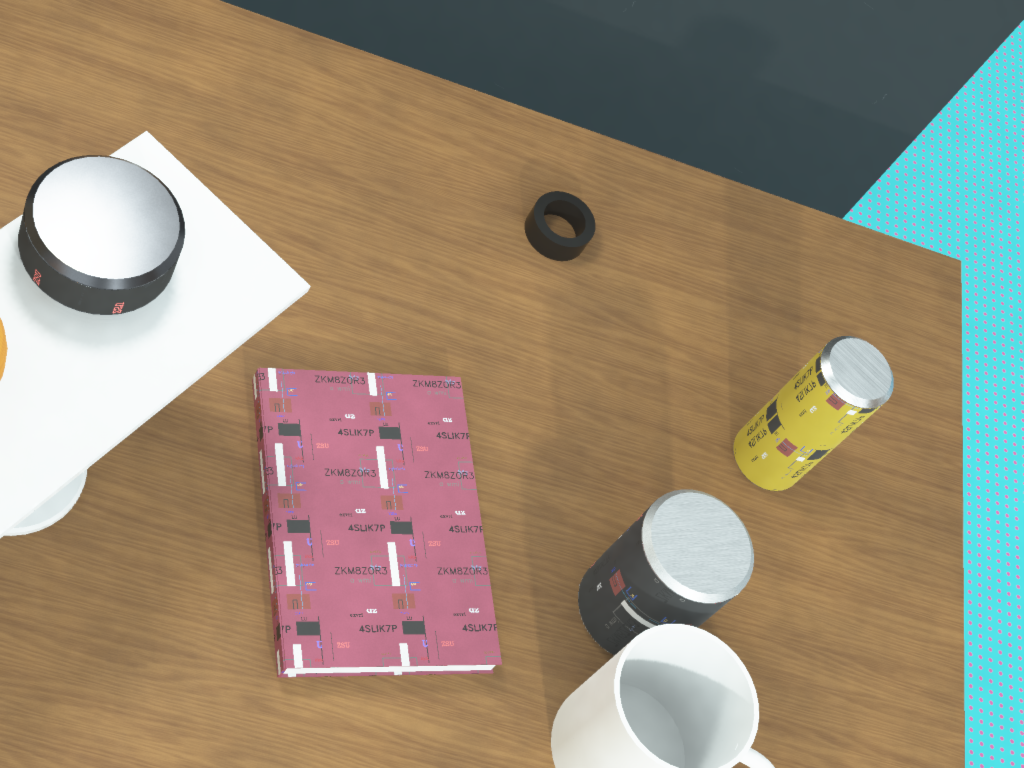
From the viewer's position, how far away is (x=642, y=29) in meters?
1.54

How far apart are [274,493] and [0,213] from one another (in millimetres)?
255

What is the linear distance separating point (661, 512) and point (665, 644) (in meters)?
0.08

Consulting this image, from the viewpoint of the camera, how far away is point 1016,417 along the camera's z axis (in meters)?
2.31

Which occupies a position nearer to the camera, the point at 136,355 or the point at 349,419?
the point at 136,355

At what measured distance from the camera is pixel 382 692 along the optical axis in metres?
1.08

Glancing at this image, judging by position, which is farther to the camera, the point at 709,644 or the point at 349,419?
the point at 349,419

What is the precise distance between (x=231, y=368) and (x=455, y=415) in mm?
147

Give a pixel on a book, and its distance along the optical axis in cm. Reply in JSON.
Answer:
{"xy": [372, 525], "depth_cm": 111.1}

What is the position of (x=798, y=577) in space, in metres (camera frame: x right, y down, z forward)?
(0.195, 0.132, 1.226)

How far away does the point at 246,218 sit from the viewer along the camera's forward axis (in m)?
1.21

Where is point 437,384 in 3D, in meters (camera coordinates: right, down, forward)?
(-0.049, 0.000, 1.177)

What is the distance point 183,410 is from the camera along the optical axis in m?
1.12

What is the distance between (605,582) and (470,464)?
0.390 feet

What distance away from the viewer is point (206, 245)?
3.318ft

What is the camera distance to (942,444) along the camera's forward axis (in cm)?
132.9

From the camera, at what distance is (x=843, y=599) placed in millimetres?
1230
